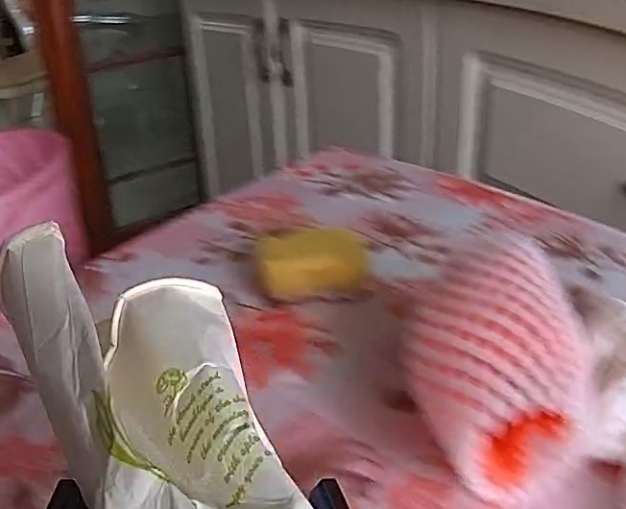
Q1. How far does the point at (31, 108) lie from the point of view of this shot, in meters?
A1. 3.07 m

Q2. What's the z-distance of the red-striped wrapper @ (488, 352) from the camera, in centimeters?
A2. 22 cm

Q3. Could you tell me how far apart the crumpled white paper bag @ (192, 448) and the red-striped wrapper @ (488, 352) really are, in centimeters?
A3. 16 cm

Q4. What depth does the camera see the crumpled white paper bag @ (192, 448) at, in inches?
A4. 4 in

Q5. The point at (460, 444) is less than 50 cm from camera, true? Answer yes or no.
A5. yes

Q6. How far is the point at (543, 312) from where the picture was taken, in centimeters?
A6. 23 cm

